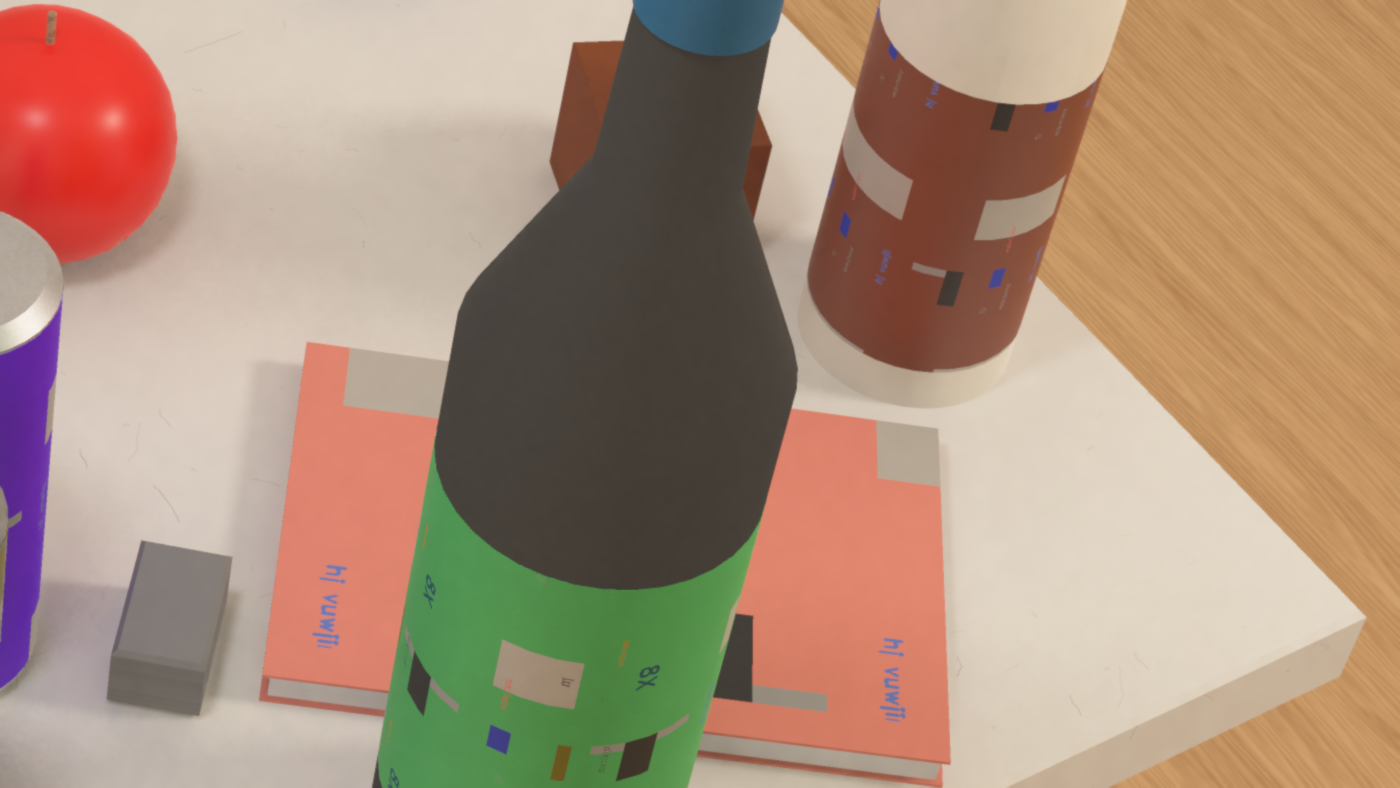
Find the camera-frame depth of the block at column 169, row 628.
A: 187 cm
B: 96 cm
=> B
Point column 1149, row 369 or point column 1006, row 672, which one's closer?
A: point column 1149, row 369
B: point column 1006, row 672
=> B
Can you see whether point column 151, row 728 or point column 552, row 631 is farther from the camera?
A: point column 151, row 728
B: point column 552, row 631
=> A
